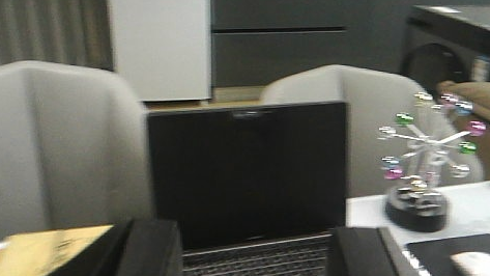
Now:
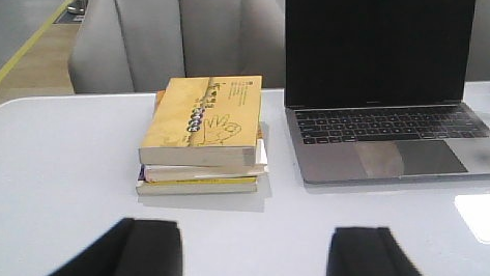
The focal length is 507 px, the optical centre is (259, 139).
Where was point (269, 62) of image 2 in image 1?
[143, 182]
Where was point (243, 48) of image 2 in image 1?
[113, 165]
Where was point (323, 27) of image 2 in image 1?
[194, 164]
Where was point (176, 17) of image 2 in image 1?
[31, 135]
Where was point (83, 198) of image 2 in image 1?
out of view
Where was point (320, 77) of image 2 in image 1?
[195, 217]
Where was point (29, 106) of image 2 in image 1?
out of view
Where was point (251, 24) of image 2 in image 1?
[120, 140]
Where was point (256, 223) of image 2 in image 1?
out of view
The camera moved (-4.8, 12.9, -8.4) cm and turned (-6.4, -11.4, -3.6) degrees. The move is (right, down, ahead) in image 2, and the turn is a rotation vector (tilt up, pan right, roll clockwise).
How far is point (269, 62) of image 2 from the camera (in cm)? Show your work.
In image 1: (143, 182)
Lens distortion: small
Without the rotation = (143, 182) rotated by (6.4, 11.4, 3.6) degrees = (245, 121)
Parallax in y = 121 − 62 = 59 px
Pixels from centre = 121 − 139 = -18 px
Depth = (focal length × move down − pixels from centre × move ahead) / parallax = (507 × 12.9 − (-18) × (-8.4)) / 59 = (6540.3 − 151.2) / 59 = 6389.1 / 59 = 108.3 cm
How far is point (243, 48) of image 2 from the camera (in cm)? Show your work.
In image 1: (113, 165)
Lens distortion: small
Without the rotation = (113, 165) rotated by (6.4, 11.4, 3.6) degrees = (218, 102)
Parallax in y = 102 − 48 = 54 px
Pixels from centre = 102 − 139 = -37 px
Depth = (focal length × move down − pixels from centre × move ahead) / parallax = (507 × 12.9 − (-37) × (-8.4)) / 54 = (6540.3 − 310.8) / 54 = 6229.5 / 54 = 115.4 cm
